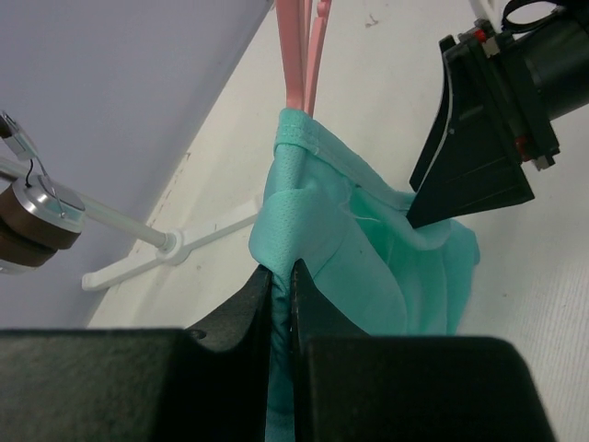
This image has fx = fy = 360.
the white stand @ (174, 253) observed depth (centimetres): 58.8
